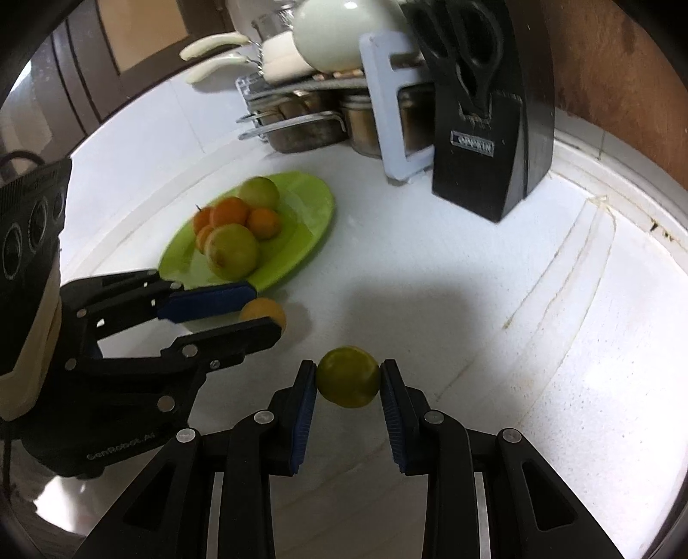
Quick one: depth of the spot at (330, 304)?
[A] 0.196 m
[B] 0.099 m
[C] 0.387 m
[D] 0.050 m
A
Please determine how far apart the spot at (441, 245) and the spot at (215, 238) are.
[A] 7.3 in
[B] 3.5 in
A
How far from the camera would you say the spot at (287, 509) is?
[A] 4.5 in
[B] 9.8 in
A
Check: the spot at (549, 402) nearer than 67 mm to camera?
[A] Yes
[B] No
B
